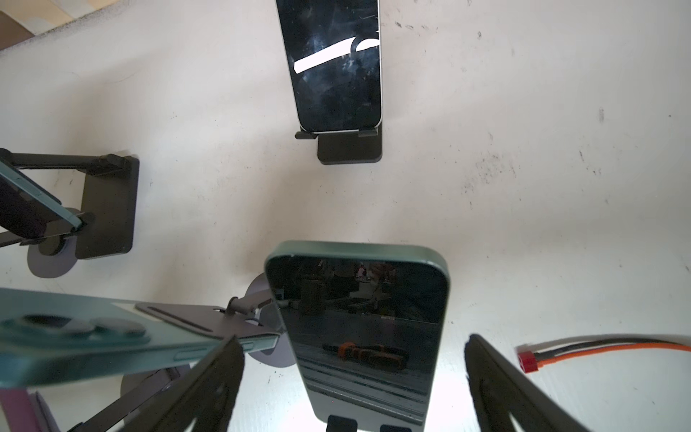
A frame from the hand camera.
[request] Is the spot at pixel (x=226, y=369) out past 1 in from the camera?
[A] No [B] Yes
[reply] [B] Yes
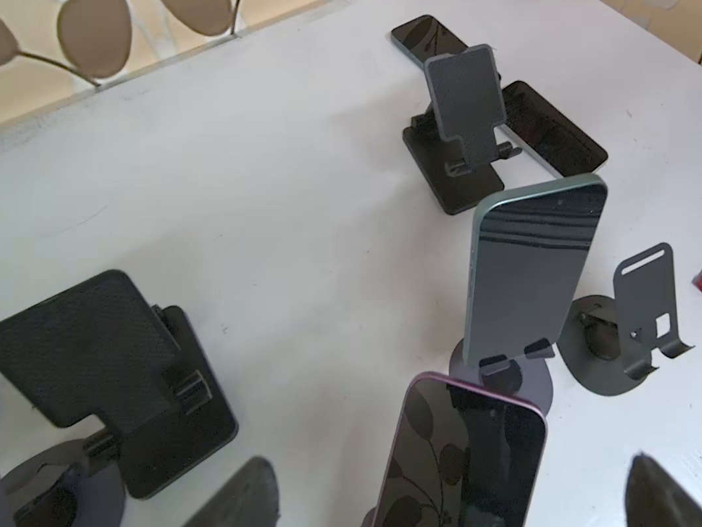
[request] Is the spot at pixel (x=365, y=66) out past 12 in from the camera?
[A] Yes [B] No
[reply] [A] Yes
